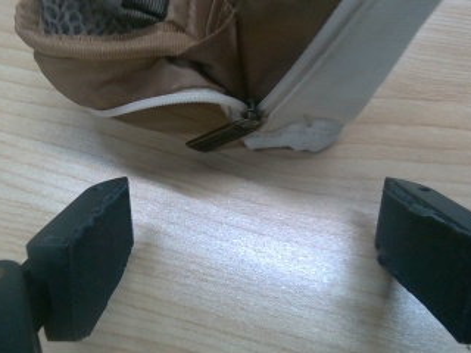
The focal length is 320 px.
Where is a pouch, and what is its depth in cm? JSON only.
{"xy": [287, 61], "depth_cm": 8.5}
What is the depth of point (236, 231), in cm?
11.0
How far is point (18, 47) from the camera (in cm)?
15.8
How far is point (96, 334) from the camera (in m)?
0.10
